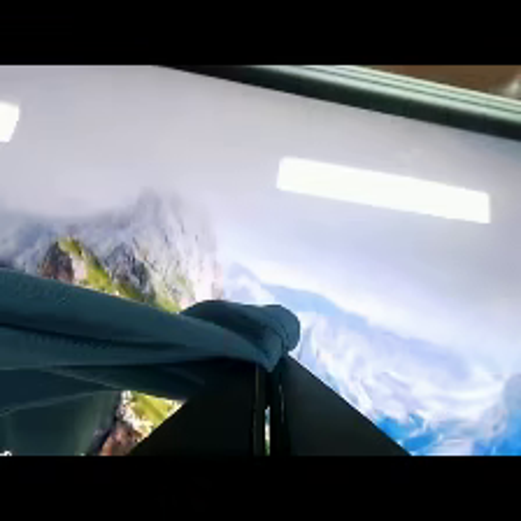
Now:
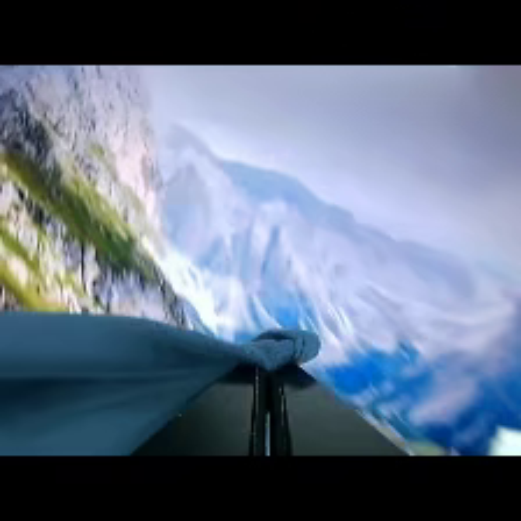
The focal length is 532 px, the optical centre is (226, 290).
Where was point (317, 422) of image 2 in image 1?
on the gripper
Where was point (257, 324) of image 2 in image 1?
hidden
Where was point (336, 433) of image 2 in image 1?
on the gripper
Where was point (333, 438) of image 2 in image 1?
on the gripper
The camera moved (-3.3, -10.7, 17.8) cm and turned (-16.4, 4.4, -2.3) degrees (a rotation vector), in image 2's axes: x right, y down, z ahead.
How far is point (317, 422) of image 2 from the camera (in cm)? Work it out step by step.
Match in image 1: it moves with the camera, so can't triangulate
Depth ≈ 11.5 cm
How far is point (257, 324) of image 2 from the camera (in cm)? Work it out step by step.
Match in image 1: hidden, so can't triangulate
Depth ≈ 52.5 cm
